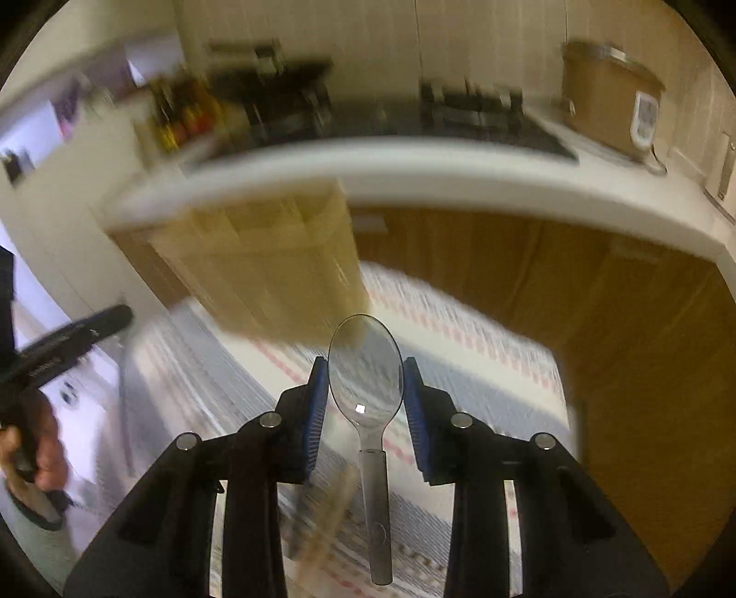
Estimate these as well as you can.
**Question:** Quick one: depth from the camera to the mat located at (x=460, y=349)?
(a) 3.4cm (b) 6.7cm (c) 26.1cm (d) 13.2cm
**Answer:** c

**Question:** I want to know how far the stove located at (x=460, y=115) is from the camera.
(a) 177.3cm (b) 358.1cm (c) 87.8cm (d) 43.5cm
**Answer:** d

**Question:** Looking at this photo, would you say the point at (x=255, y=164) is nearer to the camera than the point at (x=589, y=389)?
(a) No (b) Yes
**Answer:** b

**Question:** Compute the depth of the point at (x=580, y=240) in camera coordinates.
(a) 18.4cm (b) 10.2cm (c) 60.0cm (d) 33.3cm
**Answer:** d

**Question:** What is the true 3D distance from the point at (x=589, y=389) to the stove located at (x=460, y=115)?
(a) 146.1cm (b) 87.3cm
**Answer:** b

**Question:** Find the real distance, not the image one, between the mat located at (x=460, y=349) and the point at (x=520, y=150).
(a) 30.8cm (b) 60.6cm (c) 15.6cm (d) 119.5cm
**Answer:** a

